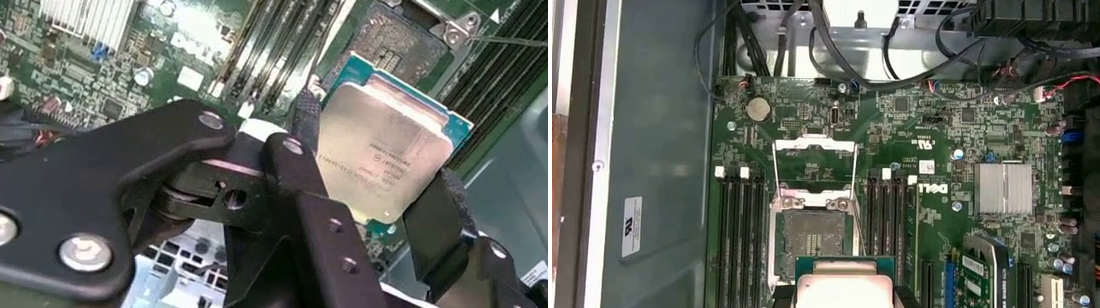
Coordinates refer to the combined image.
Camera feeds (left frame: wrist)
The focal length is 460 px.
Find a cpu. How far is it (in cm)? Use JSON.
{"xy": [384, 149], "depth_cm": 14.3}
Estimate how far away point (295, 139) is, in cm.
11.5
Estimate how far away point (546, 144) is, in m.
0.256
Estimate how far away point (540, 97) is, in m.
0.278
